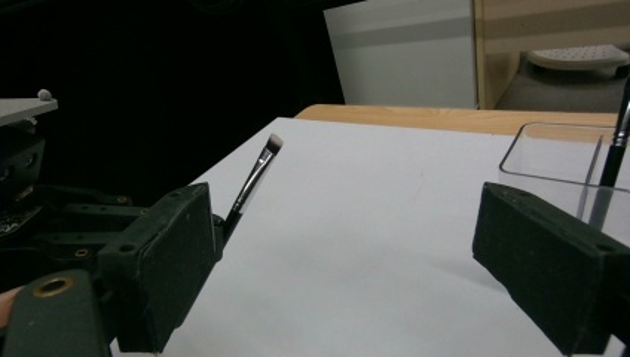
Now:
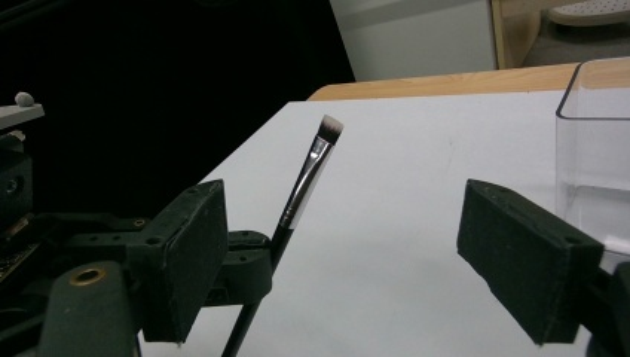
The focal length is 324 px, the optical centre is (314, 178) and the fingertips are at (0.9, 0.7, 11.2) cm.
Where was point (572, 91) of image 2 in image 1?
[515, 148]
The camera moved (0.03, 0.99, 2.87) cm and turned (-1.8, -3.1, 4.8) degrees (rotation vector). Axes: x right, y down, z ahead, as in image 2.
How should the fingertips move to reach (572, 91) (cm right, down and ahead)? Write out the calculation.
Same point in image 1: (515, 148)
Lens distortion: small
With the camera's turn undone = (515, 148) rotated by (1.8, 3.1, -4.8) degrees = (537, 118)
Disparity in x = 537 - 572 = -35 px
Pixels from centre = 537 - 314 = 223 px
Depth = (focal length * move right - pixels from centre * move ahead) / disparity = (324 * 0.03 - 223 * 2.87) / (-35) = (9.72 - 640.01) / (-35) = -630.29 / (-35) = 18.0 cm
Right of the camera ~ 14.5 cm
Down from the camera ~ -4.9 cm
Offset = (right, down, depth) - fingertips = (14.5, -4.9, 18.0) - (0.9, 0.7, 11.2) = (13.6, -5.6, 6.8) cm
If I closed now, would that point be between the fingertips? no
